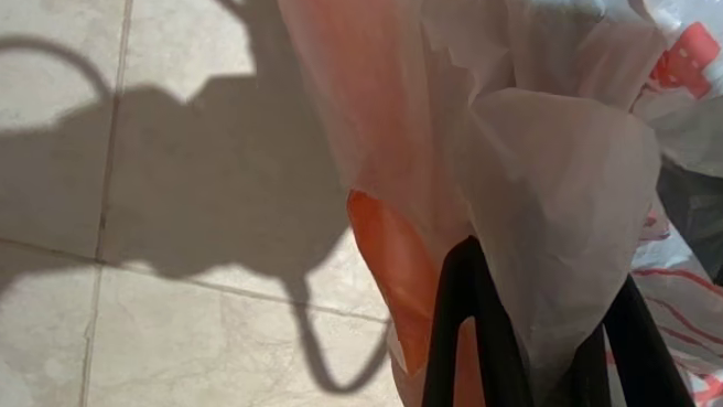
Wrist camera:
**Report the point-to-point distance between pixel (10, 44) and pixel (180, 74).
[1] 8.5 centimetres [2] 17.7 centimetres [3] 5.9 centimetres [4] 12.3 centimetres**
[1] 8.5 centimetres

**Where along the depth axis is pixel (237, 194), counting from the camera?
[1] 28.3 centimetres [2] 43.5 centimetres**
[2] 43.5 centimetres

**How far from the camera would you say pixel (10, 44) is?
[1] 85.8 centimetres [2] 175.7 centimetres [3] 359.8 centimetres [4] 41.9 centimetres**
[4] 41.9 centimetres

**Estimate the true distance between pixel (85, 83) and pixel (237, 194).
[1] 9.7 centimetres [2] 17.1 centimetres [3] 30.0 centimetres**
[1] 9.7 centimetres

**What's the z-distance of pixel (85, 83) from the camera?
[1] 42.2 centimetres [2] 91.6 centimetres**
[1] 42.2 centimetres

